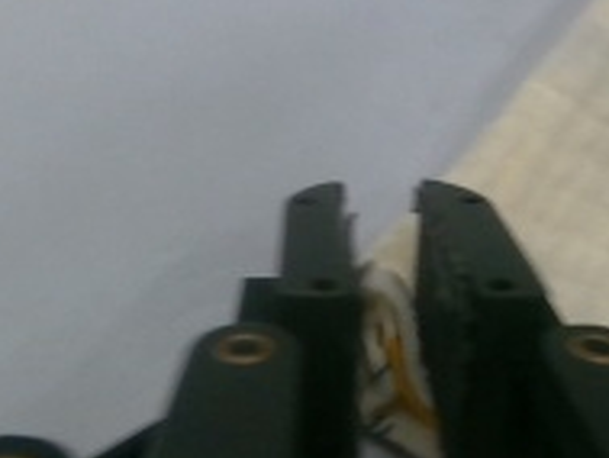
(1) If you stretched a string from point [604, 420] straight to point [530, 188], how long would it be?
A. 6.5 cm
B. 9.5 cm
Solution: A. 6.5 cm
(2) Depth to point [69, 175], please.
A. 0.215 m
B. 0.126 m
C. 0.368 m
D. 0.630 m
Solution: B. 0.126 m
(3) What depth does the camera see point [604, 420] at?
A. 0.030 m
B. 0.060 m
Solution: B. 0.060 m
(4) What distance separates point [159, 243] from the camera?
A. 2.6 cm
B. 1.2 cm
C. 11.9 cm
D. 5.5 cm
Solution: C. 11.9 cm
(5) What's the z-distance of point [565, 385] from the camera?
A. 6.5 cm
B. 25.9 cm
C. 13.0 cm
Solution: A. 6.5 cm
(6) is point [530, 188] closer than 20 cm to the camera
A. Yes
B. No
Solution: A. Yes
